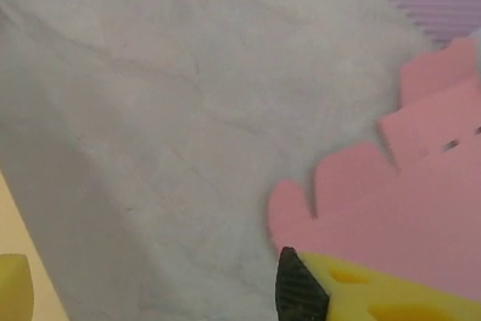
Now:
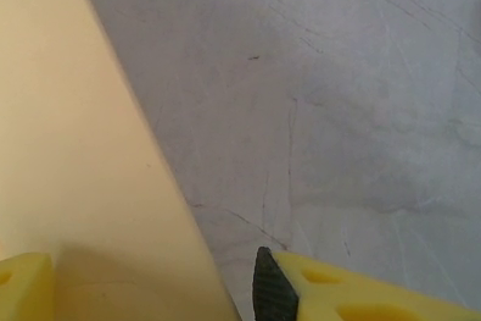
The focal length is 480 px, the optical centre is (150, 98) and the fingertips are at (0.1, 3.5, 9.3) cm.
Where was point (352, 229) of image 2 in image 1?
out of view
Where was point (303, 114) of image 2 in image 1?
[154, 249]
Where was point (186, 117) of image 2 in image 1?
[81, 241]
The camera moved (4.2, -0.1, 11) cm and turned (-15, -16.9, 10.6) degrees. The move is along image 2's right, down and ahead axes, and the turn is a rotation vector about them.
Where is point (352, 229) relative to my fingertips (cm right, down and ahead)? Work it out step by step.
Match in image 1: out of view, so can't triangulate
Depth by eye ≈ 18.1 cm
Right of the camera = (x − centre x) × depth / focal length = (352 − 150) × 18.1 / 480 = 7.6 cm
Down from the camera = (y − centre y) × depth / focal length = (229 − 98) × 18.1 / 480 = 4.9 cm
Offset = (right, down, depth) − fingertips = (7.6, 4.9, 18.1) − (0.1, 3.5, 9.3) = (7.5, 1.4, 8.8) cm
If I closed now, would that point be between the fingertips? no
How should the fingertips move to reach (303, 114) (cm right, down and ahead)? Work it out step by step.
Match in image 1: (154, 249)
Lens distortion: small
Corrected for the turn = (154, 249) rotated by (15, 16.9, -10.6) degrees = (314, 106)
Disparity in x = 314 − 303 = 11 px
Pixels from centre = 314 − 150 = 164 px
Depth = (focal length × move right − pixels from centre × move ahead) / disparity = (480 × 4.2 − 164 × 11) / 11 = (2016 − 1804) / 11 = 212 / 11 = 19.3 cm
Right of the camera = (x − centre x) × depth / focal length = (303 − 150) × 19.3 / 480 = 6.2 cm
Down from the camera = (y − centre y) × depth / focal length = (114 − 98) × 19.3 / 480 = 0.6 cm
Offset = (right, down, depth) − fingertips = (6.2, 0.6, 19.3) − (0.1, 3.5, 9.3) = (6.1, -2.9, 10.0) cm
If I closed now, would that point be between the fingertips? no
